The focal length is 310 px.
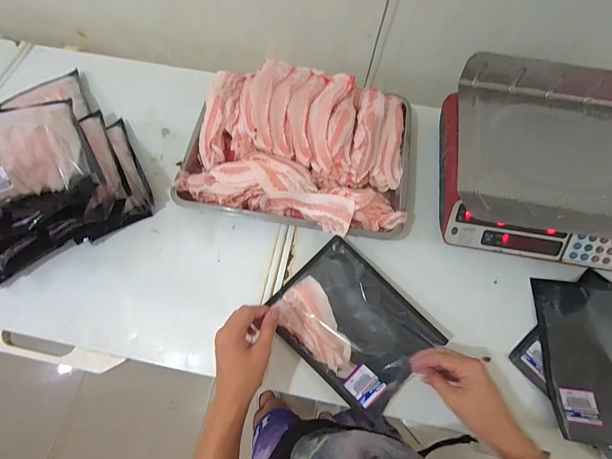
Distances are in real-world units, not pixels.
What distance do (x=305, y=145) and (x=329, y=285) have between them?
0.865 feet

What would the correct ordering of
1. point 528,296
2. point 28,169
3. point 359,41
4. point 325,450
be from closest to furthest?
point 325,450, point 28,169, point 528,296, point 359,41

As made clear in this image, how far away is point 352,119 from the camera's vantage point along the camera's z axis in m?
0.599

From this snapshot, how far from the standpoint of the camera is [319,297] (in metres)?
0.534

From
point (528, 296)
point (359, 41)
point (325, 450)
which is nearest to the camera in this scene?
point (325, 450)

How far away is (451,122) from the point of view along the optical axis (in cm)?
59.0

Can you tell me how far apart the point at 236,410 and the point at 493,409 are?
0.339 meters

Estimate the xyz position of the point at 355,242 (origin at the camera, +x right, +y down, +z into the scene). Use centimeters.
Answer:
(9.5, 2.5, 59.3)

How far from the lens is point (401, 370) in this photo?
0.466 m

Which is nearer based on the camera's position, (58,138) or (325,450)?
(325,450)

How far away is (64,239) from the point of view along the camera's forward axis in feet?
1.793

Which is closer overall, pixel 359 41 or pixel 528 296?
pixel 528 296

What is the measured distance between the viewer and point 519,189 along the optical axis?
0.526 metres

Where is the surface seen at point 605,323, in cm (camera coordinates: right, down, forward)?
(51.0, 15.9, 52.1)

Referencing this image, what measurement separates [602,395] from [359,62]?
0.768 meters

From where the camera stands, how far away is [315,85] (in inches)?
24.38

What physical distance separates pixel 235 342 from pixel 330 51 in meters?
0.651

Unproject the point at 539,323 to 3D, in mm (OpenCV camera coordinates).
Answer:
(406, 163, 533)

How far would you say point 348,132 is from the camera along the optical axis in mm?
588

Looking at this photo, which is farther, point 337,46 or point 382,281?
point 337,46

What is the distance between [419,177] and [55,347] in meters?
0.748

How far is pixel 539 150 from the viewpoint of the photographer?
1.863ft

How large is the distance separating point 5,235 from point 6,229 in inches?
0.43
